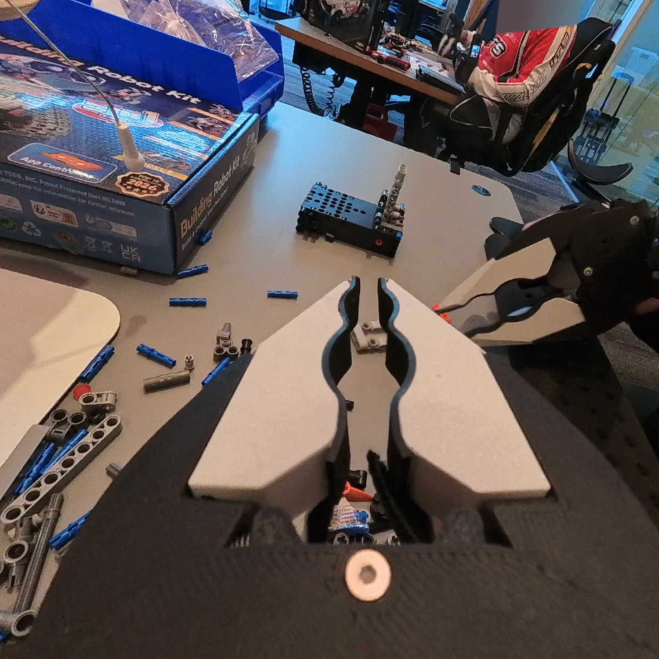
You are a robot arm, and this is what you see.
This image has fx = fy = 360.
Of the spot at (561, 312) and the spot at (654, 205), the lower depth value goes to the spot at (561, 312).
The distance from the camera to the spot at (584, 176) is 644 mm.
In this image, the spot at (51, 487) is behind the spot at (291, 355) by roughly 81 mm.
